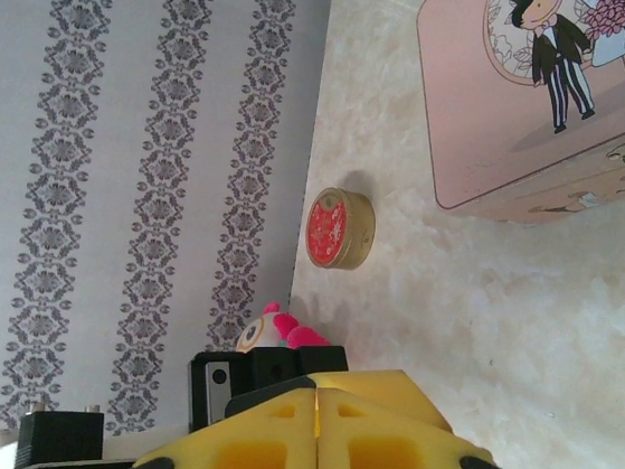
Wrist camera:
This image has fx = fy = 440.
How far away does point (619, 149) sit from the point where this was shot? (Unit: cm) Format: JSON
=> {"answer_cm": 21}
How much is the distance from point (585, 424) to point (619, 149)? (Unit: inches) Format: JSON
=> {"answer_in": 7}
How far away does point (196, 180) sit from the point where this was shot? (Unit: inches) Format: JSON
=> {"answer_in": 27}
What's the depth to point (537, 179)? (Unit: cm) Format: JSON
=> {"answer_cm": 24}
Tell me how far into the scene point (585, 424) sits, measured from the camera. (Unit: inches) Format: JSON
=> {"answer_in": 11}
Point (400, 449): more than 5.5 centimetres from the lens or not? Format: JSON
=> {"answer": true}
